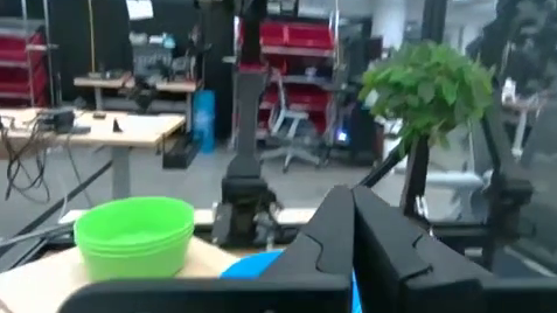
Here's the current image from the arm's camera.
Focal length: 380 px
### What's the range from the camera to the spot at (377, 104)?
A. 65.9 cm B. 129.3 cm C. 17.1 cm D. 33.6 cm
A.

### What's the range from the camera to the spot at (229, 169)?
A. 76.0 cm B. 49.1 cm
A.

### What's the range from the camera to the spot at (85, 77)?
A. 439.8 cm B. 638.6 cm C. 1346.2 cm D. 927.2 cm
A.

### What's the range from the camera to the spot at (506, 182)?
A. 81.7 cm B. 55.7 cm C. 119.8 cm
A.

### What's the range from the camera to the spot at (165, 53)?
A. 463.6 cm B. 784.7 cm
A.

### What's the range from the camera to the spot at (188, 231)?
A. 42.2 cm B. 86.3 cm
A.

